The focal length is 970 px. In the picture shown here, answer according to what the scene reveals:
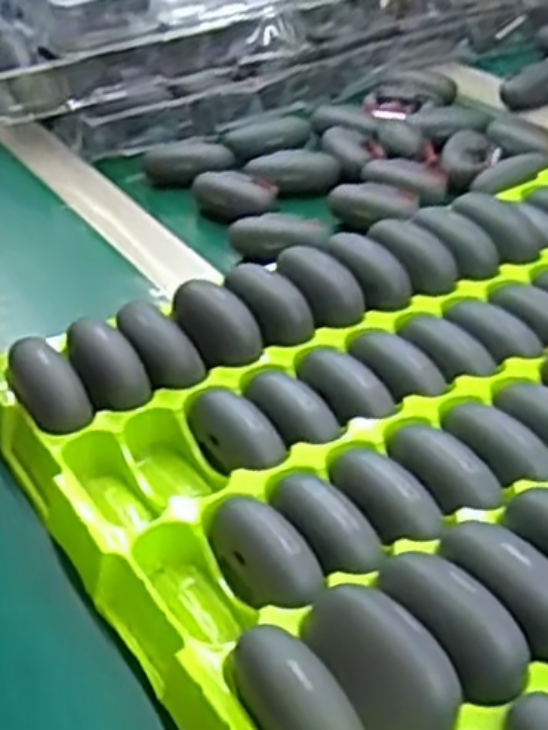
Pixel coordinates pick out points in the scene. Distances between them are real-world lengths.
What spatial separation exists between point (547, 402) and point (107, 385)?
20.7cm

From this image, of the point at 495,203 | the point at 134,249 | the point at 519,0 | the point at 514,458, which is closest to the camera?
the point at 514,458

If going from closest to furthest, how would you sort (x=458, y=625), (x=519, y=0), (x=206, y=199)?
(x=458, y=625), (x=206, y=199), (x=519, y=0)

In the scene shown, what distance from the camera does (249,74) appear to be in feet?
2.674

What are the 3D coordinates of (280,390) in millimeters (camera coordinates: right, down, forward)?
(3, 13, 461)

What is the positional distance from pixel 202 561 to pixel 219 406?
8.3 centimetres

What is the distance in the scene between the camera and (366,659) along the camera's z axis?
0.327 meters

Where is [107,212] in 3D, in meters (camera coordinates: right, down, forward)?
(-0.129, -0.114, 0.780)

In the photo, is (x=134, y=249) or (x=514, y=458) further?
(x=134, y=249)

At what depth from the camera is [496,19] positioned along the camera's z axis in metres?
0.880

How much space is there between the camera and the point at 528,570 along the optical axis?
1.084 ft

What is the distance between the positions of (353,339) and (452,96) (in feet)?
1.169

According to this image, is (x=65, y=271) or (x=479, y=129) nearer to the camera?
(x=479, y=129)

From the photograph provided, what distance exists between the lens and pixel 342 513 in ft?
1.264

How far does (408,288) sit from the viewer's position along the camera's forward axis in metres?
0.536

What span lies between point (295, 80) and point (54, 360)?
43.7cm

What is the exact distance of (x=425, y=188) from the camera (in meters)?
0.667

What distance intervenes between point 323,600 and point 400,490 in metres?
0.069

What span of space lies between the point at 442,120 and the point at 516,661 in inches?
19.94

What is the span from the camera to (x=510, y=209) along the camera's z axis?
1.962ft

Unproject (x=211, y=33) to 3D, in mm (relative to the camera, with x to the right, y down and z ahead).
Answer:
(-48, -245, 787)

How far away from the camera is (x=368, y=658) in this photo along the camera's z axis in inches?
12.87

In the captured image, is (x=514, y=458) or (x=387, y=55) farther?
(x=387, y=55)
